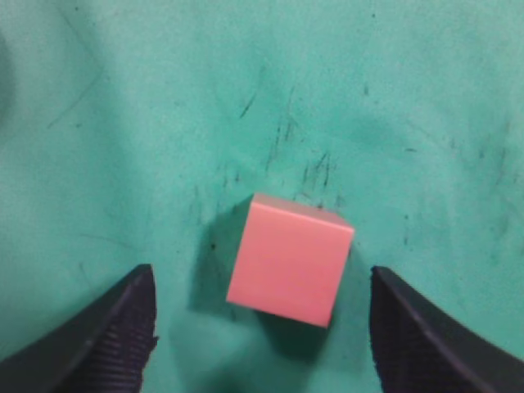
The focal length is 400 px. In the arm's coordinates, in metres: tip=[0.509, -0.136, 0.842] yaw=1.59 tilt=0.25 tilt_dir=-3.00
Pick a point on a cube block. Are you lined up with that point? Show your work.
Cube block: pixel (290, 259)
Where the gripper would land: (259, 266)
Error right in the image ≈ 0.009 m
Error up in the image ≈ 0.003 m
Image right, in the arm's axes = (cos(yaw), sin(yaw)) = (cos(1.59), sin(1.59)) = (-0.019, 1.000)
Image up, in the arm's axes = (-sin(yaw), cos(yaw)) = (-1.000, -0.019)
Move = error right × image right + error up × image up = 0.009 × (-0.019, 1.000) + 0.003 × (-1.000, -0.019) = (-0.003, 0.009) m
Goal = tip + move = (0.509, -0.136) + (-0.003, 0.009) = (0.506, -0.127) m
Distance to move = √((-0.003)² + 0.009²) = 0.009 m
Lined up (within 0.02 m)? 0.009 < 0.02, so yes
